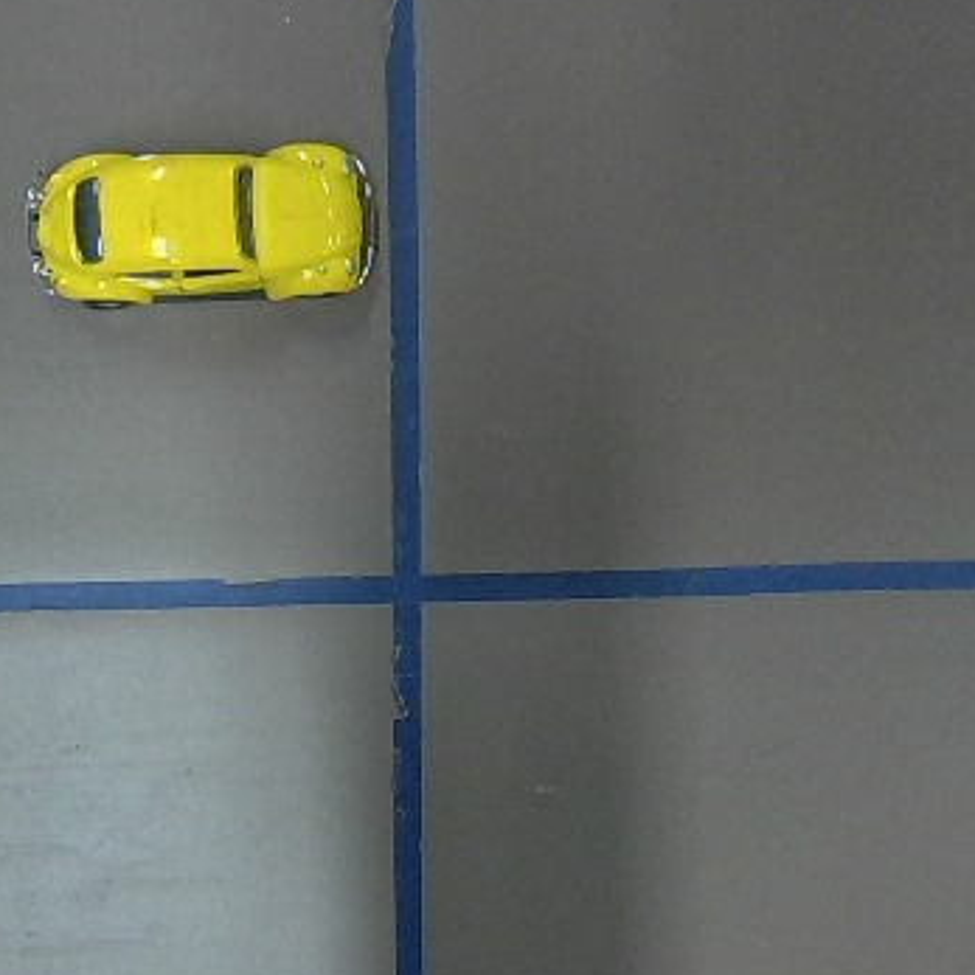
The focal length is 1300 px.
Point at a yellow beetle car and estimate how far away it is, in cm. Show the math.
Location: (122, 226)
Edge pixels: (29, 236), (374, 217)
Span in pixels = sqrt((374 - 29)^2 + (236 - 217)^2) = 346 px
Real span: about 11.3 cm
Distance from the camera = focal length * real span / span in pixels = 1300 * 11.3 / 346 = 42.5 cm
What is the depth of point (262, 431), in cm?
45.3
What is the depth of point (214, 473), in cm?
45.5
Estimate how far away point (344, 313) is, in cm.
44.8
